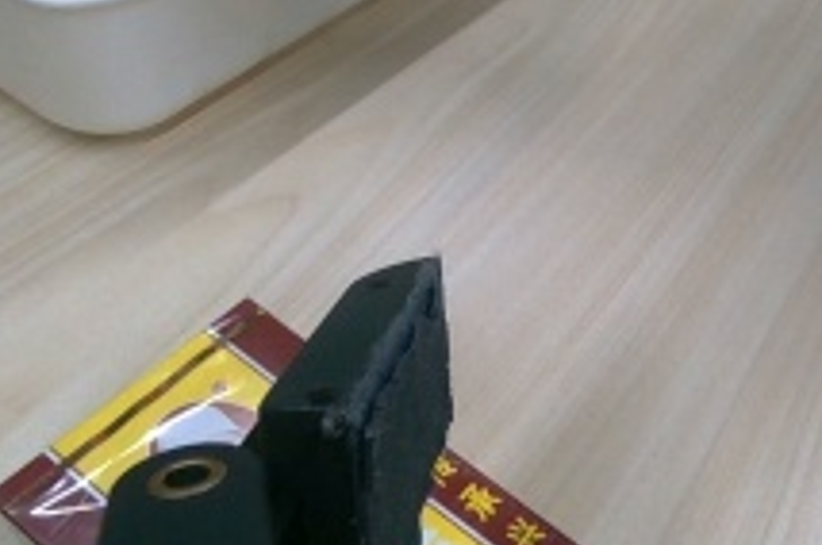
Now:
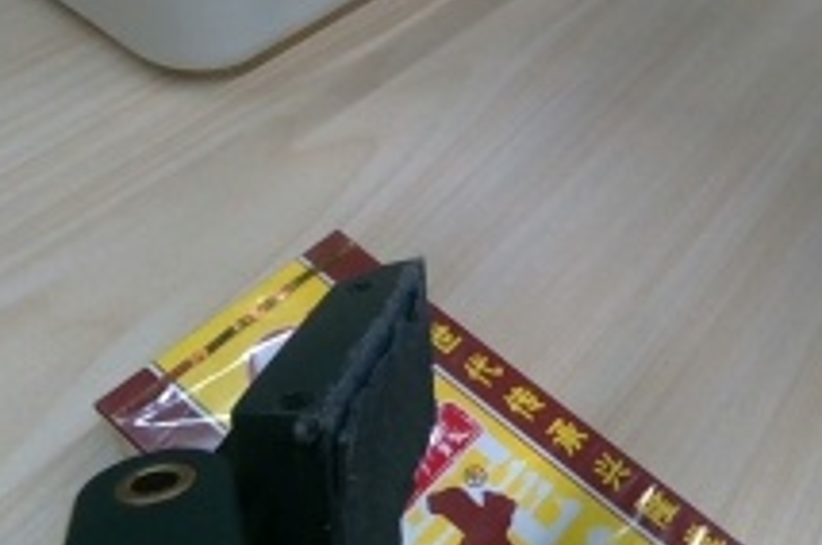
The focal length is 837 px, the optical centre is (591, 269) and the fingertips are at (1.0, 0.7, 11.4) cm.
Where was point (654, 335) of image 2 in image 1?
[579, 386]
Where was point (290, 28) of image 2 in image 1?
[207, 86]
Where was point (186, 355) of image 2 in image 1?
[86, 437]
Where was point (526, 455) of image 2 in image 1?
[437, 523]
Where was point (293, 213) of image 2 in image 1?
[207, 279]
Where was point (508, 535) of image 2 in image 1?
out of view
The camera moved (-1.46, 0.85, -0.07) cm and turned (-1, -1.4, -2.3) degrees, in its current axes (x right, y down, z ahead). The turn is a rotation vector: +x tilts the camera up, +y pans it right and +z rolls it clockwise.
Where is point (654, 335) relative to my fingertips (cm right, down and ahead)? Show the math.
In image 1: (579, 386)
Lens distortion: small
Without the rotation = (579, 386) rotated by (1, 1.4, 2.3) degrees = (595, 371)
Shift in x = 595 - 654 = -59 px
Pixels from centre = 595 - 591 = 4 px
Depth = (focal length * move right - pixels from centre * move ahead) / shift = (837 * (-1.46) - 4 * (-0.07)) / (-59) = (-1222.02 - (-0.28)) / (-59) = -1221.74 / (-59) = 20.7 cm
Right of the camera = (x - centre x) * depth / focal length = (654 - 591) * 20.7 / 837 = 1.6 cm
Down from the camera = (y - centre y) * depth / focal length = (335 - 269) * 20.7 / 837 = 1.6 cm
Offset = (right, down, depth) - fingertips = (1.6, 1.6, 20.7) - (1.0, 0.7, 11.4) = (0.6, 0.9, 9.3) cm
If I closed now, would that point be between the fingertips? no
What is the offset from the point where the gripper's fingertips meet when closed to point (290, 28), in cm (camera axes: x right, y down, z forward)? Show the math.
In image 1: (207, 86)
Lens distortion: small
Without the rotation = (207, 86) rotated by (1, 1.4, 2.3) degrees = (238, 58)
Shift in x = 238 - 290 = -52 px
Pixels from centre = 238 - 591 = -353 px
Depth = (focal length * move right - pixels from centre * move ahead) / shift = (837 * (-1.46) - (-353) * (-0.07)) / (-52) = (-1222.02 - 24.71) / (-52) = -1246.73 / (-52) = 24.0 cm
Right of the camera = (x - centre x) * depth / focal length = (290 - 591) * 24.0 / 837 = -8.6 cm
Down from the camera = (y - centre y) * depth / focal length = (28 - 269) * 24.0 / 837 = -6.9 cm
Offset = (right, down, depth) - fingertips = (-8.6, -6.9, 24.0) - (1.0, 0.7, 11.4) = (-9.6, -7.6, 12.6) cm
If I closed now, would that point be between the fingertips? no
